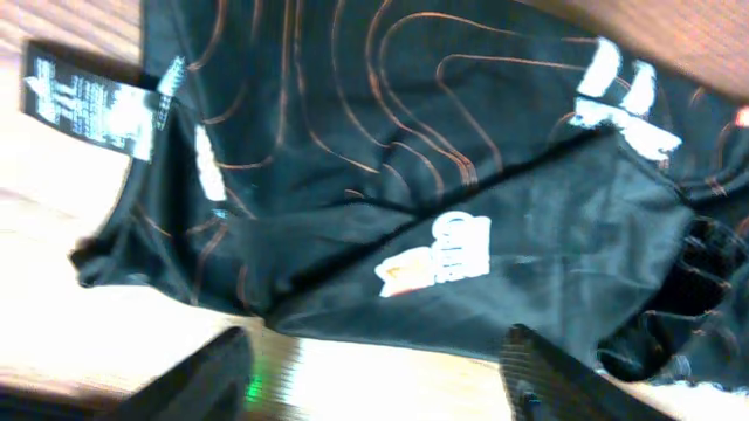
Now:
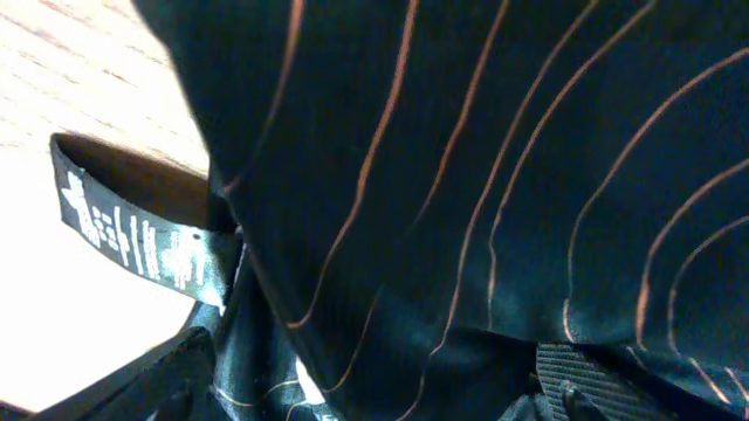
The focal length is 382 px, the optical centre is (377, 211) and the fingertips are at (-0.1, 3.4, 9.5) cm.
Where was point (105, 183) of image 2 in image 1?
[67, 61]
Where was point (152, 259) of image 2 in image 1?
[99, 120]
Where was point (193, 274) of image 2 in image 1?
[129, 130]
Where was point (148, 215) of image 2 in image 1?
[99, 79]
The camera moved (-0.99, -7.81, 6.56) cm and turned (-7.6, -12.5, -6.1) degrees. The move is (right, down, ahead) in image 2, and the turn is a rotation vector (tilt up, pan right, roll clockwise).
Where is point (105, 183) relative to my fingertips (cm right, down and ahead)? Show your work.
In image 1: (67, 61)
Lens distortion: small
Corrected for the turn = (67, 61) rotated by (7.6, 12.5, 6.1) degrees = (190, -2)
Disparity in y = -2 - 183 = -185 px
Pixels from centre = -2 - 211 = -213 px
Depth = (focal length * move down - pixels from centre * move ahead) / disparity = (382 * (-7.81) - (-213) * 6.56) / (-185) = (-2983.42 - (-1397.28)) / (-185) = -1586.14 / (-185) = 8.6 cm
Right of the camera = (x - centre x) * depth / focal length = (105 - 377) * 8.6 / 382 = -6.1 cm
Down from the camera = (y - centre y) * depth / focal length = (183 - 211) * 8.6 / 382 = -0.6 cm
From the fingertips = (right, down, depth) - fingertips = (-6.1, -0.6, 8.6) - (-0.1, 3.4, 9.5) = (-6.0, -4.0, -0.9) cm
Would closing now pinch that exact spot? no
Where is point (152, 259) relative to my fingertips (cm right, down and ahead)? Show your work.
In image 1: (99, 120)
Lens distortion: small
Corrected for the turn = (99, 120) rotated by (7.6, 12.5, 6.1) degrees = (214, 56)
Disparity in y = 56 - 259 = -203 px
Pixels from centre = 56 - 211 = -155 px
Depth = (focal length * move down - pixels from centre * move ahead) / disparity = (382 * (-7.81) - (-155) * 6.56) / (-203) = (-2983.42 - (-1016.8)) / (-203) = -1966.62 / (-203) = 9.7 cm
Right of the camera = (x - centre x) * depth / focal length = (152 - 377) * 9.7 / 382 = -5.7 cm
Down from the camera = (y - centre y) * depth / focal length = (259 - 211) * 9.7 / 382 = 1.2 cm
From the fingertips = (right, down, depth) - fingertips = (-5.7, 1.2, 9.7) - (-0.1, 3.4, 9.5) = (-5.6, -2.2, 0.2) cm
Would closing now pinch that exact spot? no
